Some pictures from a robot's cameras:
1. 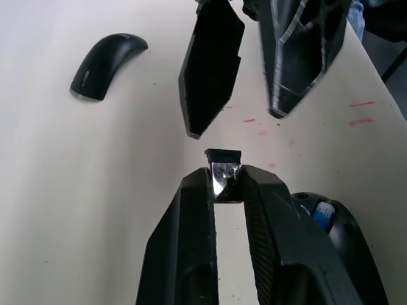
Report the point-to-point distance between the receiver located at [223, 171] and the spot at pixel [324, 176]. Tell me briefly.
About 6.5 inches apart.
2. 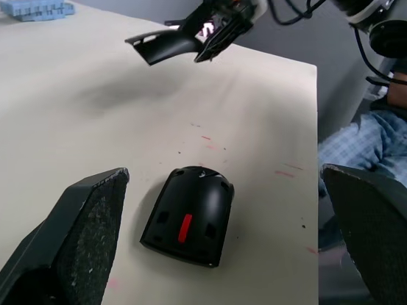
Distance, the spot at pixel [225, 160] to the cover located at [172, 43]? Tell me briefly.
roughly 6.2 inches
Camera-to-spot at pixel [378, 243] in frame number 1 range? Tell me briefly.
Around 8.2 inches.
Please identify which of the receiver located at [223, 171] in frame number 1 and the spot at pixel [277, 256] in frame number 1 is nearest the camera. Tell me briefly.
The spot at pixel [277, 256] in frame number 1 is closer.
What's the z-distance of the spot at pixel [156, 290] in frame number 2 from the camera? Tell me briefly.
7.3 inches, roughly.
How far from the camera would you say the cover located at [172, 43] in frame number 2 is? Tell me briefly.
Estimated at 13.6 inches.
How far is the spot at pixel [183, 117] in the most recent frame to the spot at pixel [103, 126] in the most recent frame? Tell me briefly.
My estimate is 4.0 inches.
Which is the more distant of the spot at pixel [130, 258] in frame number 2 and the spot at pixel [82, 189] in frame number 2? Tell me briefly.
I think the spot at pixel [130, 258] in frame number 2.
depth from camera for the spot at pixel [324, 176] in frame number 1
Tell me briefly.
Roughly 9.4 inches.
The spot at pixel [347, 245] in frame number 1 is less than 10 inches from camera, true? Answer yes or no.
Yes
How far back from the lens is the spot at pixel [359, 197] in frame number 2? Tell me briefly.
Somewhere near 3.2 inches.
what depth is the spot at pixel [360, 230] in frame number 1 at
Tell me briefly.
Approximately 7.7 inches.
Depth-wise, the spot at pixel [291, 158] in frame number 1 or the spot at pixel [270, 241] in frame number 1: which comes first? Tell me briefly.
Going with the spot at pixel [270, 241] in frame number 1.
